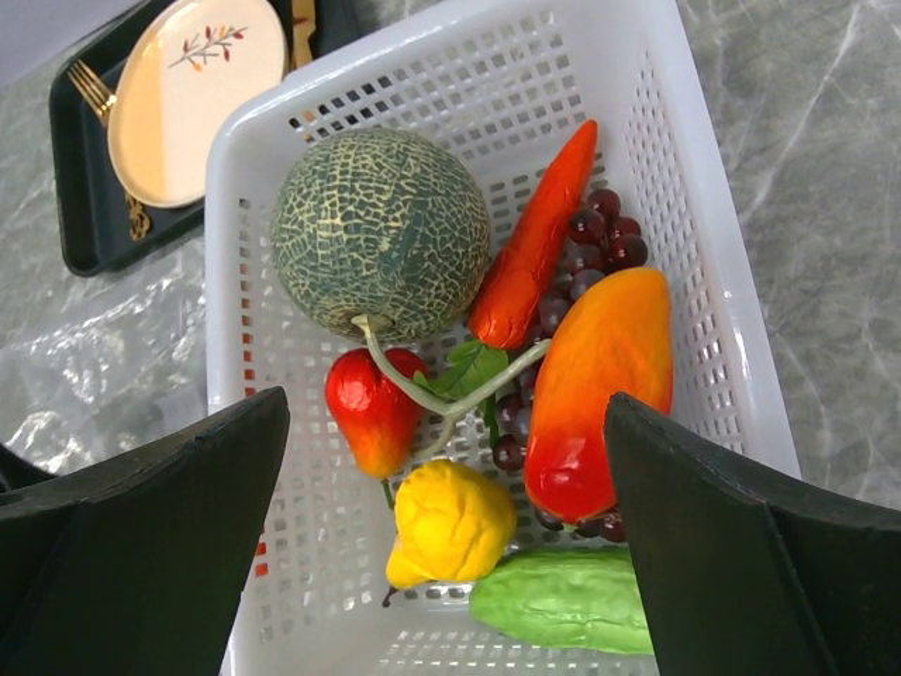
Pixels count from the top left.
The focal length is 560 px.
Question: Suppose each object is pasted where the other one was. Is the green melon now to the right or left of the orange-red toy carrot?
Answer: right

Question: If the image were flipped left-to-right, on which side of the orange-red toy carrot would the green melon be, right or left?
Answer: right

